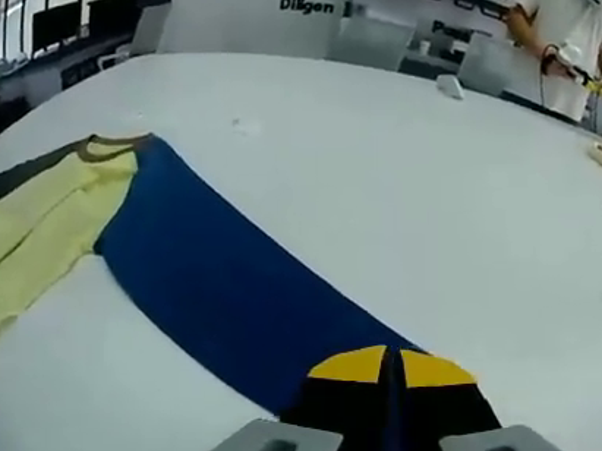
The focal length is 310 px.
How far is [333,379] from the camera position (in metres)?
0.083

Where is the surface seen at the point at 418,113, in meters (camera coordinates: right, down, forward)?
(0.226, -0.225, 0.555)

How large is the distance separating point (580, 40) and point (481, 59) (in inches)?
37.98

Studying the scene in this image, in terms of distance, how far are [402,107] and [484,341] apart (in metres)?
0.510

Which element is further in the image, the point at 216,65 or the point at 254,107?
the point at 216,65

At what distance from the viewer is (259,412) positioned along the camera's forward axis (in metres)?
0.156

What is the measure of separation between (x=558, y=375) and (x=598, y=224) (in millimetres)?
307

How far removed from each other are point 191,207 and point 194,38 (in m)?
2.735

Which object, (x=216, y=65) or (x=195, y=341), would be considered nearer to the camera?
(x=195, y=341)

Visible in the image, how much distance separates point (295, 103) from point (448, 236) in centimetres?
38.5

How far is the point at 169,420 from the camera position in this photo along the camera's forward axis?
0.477ft

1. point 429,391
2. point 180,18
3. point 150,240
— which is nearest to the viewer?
point 429,391

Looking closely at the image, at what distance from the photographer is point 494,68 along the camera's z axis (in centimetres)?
149.0

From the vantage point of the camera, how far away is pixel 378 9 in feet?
6.266

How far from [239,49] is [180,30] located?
0.627 meters

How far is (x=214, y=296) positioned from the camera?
21.5 centimetres

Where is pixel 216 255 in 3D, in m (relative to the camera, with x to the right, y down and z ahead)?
(-0.070, 0.024, 0.244)

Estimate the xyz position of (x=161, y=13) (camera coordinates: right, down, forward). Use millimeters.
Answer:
(-1093, -1392, 1634)

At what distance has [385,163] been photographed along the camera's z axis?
37.9 cm

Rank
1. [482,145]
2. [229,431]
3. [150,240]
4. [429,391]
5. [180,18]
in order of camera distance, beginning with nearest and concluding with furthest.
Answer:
[429,391] → [229,431] → [150,240] → [482,145] → [180,18]

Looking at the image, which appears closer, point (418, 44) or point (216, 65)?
point (216, 65)

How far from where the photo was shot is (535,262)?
0.800 ft

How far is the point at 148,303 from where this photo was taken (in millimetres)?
205
